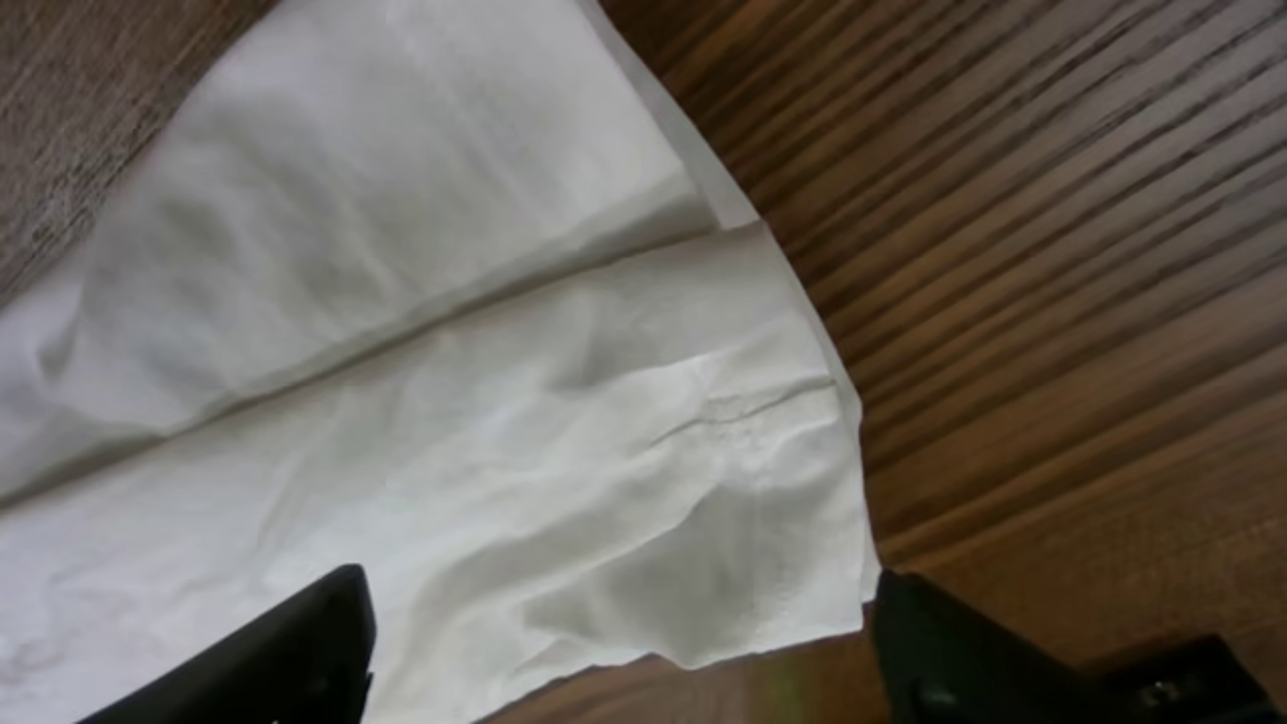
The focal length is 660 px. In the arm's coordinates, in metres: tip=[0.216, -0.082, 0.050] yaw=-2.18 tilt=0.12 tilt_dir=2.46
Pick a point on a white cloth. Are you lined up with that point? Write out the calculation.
White cloth: at (574, 465)
Spot straight below the gripper: (640, 403)
Offset right in the image ≈ -0.016 m
Offset up in the image ≈ -0.019 m
Image right, in the arm's axes = (cos(yaw), sin(yaw)) = (cos(-2.18), sin(-2.18)) = (-0.572, -0.820)
Image up, in the arm's axes = (-sin(yaw), cos(yaw)) = (0.820, -0.572)
Move = offset right × image right + offset up × image up = -0.016 × (-0.572, -0.820) + (-0.019) × (0.820, -0.572) = (-0.006, 0.024) m
New position = tip + move = (0.216, -0.082) + (-0.006, 0.024) = (0.210, -0.058) m
Distance to move = √((-0.006)² + 0.024²) = 0.025 m
Lined up (within 0.02 m)? 0.025 ≥ 0.02, so no
